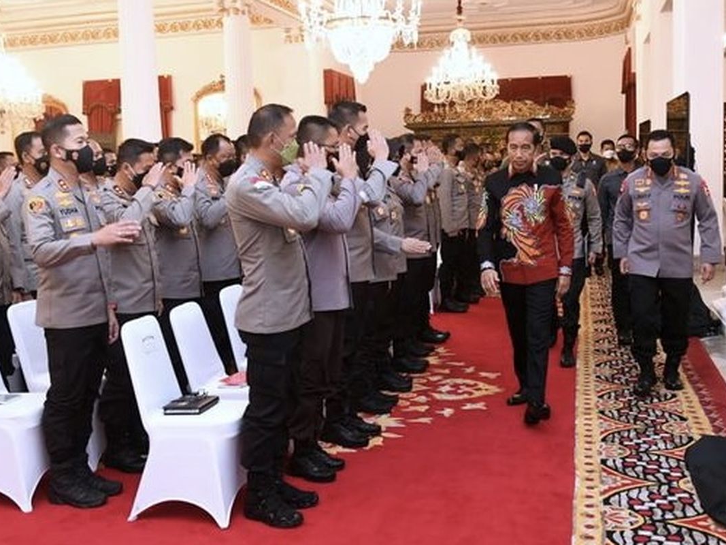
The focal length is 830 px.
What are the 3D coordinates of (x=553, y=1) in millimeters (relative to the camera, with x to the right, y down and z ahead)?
(3491, -4958, 15362)

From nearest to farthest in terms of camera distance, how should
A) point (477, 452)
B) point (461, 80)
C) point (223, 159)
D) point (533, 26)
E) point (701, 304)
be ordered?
point (477, 452) → point (223, 159) → point (701, 304) → point (461, 80) → point (533, 26)

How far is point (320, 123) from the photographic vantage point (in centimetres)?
360

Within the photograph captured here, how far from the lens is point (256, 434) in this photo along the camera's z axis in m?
3.18

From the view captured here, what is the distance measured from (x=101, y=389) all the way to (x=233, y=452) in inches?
36.6

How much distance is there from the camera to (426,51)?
17.0 meters

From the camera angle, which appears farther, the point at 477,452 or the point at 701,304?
the point at 701,304

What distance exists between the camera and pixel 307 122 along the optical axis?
142 inches

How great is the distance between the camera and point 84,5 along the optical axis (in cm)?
1389

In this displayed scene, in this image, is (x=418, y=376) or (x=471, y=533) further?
(x=418, y=376)

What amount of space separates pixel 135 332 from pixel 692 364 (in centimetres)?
379

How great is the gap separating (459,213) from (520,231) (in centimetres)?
352

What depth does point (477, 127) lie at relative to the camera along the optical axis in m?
15.7

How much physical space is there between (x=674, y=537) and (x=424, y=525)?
904 mm

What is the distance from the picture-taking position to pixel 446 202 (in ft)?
25.3

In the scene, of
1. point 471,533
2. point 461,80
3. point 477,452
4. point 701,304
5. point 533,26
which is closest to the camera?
point 471,533

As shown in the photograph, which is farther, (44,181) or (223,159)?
(223,159)

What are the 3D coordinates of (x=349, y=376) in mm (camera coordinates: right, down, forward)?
(-73, 555, 4460)

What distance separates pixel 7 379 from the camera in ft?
14.2

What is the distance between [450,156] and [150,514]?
551 centimetres

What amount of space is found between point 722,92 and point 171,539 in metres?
6.59

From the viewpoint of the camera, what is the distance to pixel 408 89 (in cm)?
1716

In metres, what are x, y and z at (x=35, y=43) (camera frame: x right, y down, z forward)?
(-5.95, -4.14, 15.02)
